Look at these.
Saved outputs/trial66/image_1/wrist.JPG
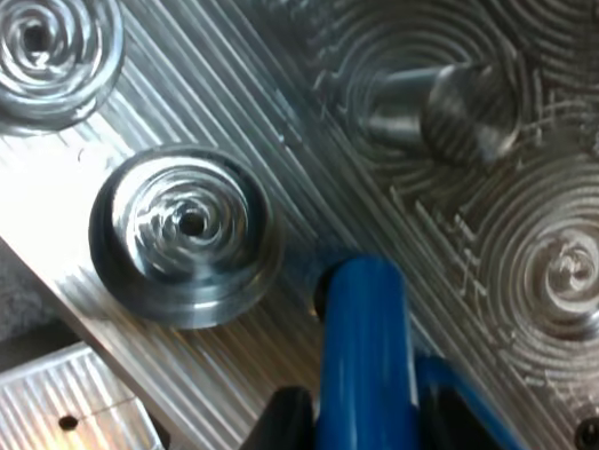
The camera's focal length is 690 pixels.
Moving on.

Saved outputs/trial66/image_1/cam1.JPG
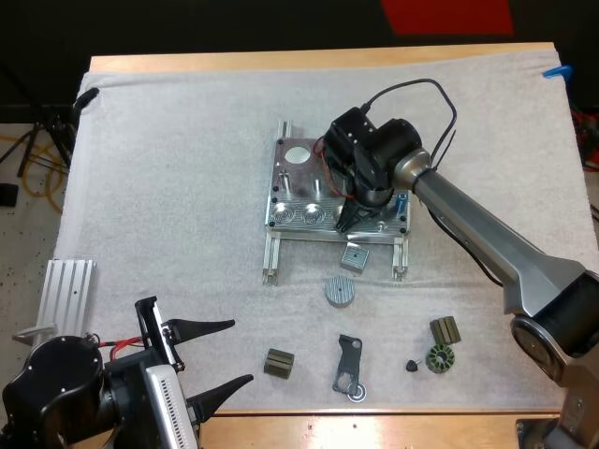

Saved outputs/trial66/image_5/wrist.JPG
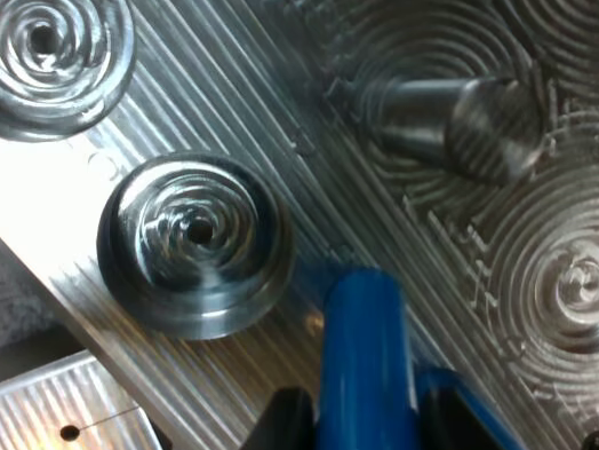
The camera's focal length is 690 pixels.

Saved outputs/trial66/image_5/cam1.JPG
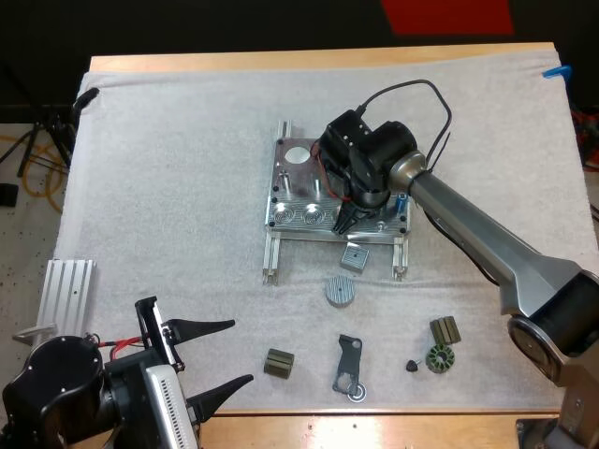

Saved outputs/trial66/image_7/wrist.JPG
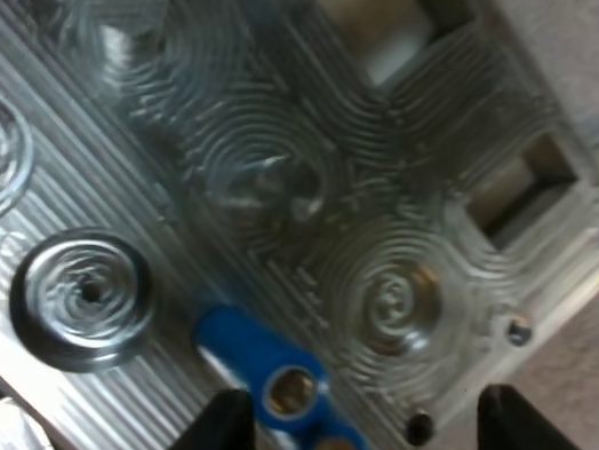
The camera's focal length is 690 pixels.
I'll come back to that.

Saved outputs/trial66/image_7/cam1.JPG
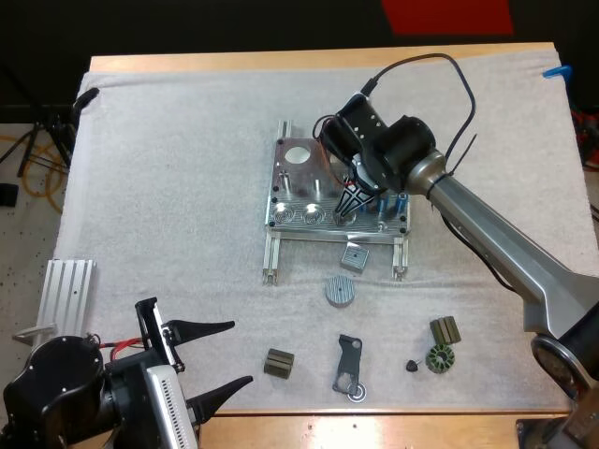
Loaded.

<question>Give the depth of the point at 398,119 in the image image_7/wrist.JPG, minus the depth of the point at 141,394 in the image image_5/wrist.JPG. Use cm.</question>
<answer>6.0</answer>
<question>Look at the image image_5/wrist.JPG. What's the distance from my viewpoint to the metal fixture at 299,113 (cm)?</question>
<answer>14.6</answer>
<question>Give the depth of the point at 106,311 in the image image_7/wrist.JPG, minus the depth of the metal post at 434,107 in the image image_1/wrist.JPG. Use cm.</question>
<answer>9.0</answer>
